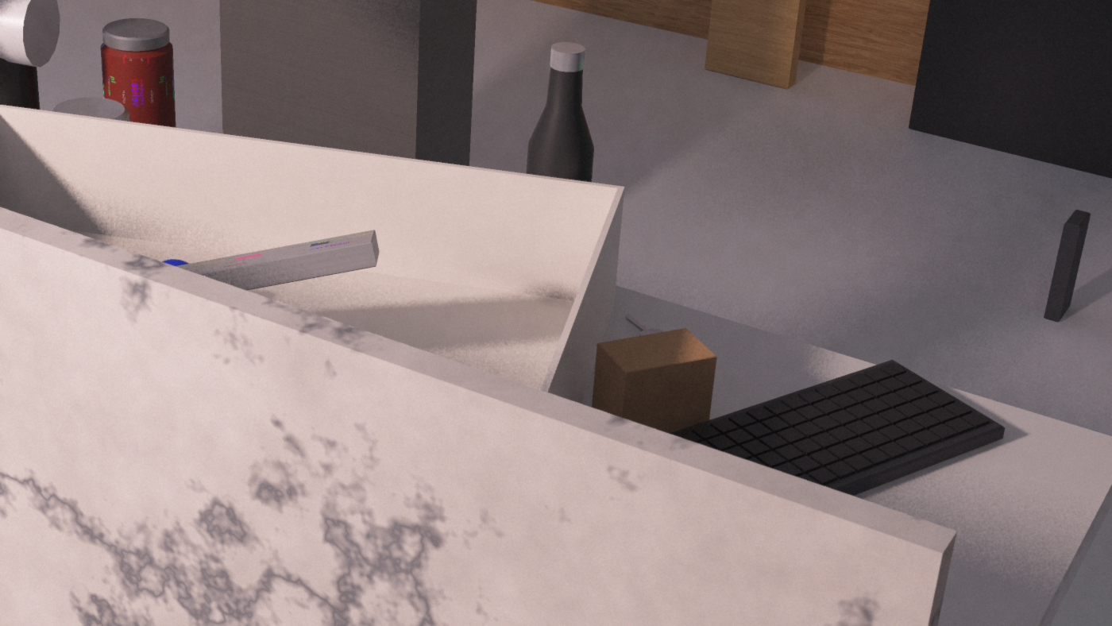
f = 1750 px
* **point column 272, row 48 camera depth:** 3.3 m
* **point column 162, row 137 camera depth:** 1.6 m
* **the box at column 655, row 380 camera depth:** 1.4 m
